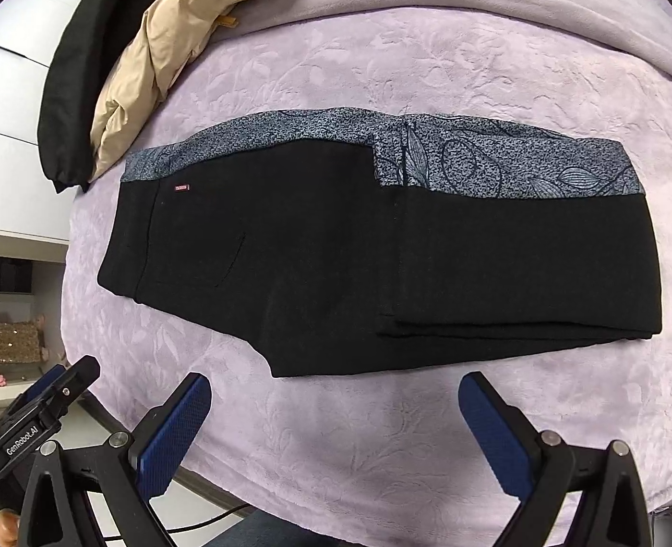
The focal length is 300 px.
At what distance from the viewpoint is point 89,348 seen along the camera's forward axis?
329 millimetres

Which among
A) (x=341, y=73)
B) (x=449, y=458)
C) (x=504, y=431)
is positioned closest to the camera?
(x=504, y=431)

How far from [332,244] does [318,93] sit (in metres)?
0.157

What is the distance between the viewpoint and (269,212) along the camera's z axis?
23.2 centimetres

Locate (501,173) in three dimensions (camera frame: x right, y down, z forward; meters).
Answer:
(0.113, -0.069, 0.171)

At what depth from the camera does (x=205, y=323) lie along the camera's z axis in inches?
9.87

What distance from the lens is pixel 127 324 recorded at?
0.297 metres

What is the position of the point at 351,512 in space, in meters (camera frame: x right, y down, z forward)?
(0.014, 0.200, 0.189)

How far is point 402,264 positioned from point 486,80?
0.624 feet

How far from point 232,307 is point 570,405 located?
29.0 centimetres

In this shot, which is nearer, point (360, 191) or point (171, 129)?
point (360, 191)

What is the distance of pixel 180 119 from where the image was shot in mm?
301

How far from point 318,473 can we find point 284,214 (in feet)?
0.701

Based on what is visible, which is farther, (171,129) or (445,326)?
(171,129)

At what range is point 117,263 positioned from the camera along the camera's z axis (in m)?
0.295

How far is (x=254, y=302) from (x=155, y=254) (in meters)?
0.147

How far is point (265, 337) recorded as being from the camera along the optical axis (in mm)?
218

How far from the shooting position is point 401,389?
19.8cm

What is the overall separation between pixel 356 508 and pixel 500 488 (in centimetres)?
12.0

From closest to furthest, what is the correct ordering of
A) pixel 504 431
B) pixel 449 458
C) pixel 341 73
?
1. pixel 504 431
2. pixel 449 458
3. pixel 341 73

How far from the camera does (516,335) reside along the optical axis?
0.541ft

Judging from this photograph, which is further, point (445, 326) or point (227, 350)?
point (227, 350)

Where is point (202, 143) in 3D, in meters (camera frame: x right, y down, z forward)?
(-0.134, -0.133, 0.257)
